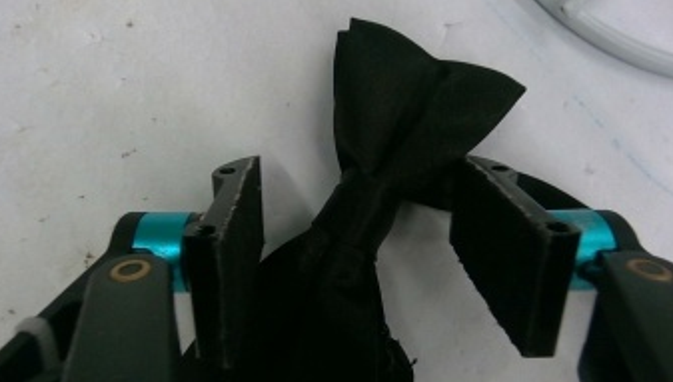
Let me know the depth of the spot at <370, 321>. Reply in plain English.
3.6 inches or so.
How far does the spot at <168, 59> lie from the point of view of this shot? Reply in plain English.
Somewhere near 4.4 inches.
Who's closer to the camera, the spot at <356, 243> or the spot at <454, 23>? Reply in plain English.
The spot at <356, 243> is closer.
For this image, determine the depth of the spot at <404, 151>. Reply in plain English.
Around 3.9 inches.
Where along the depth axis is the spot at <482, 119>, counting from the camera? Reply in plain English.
Roughly 4.0 inches.
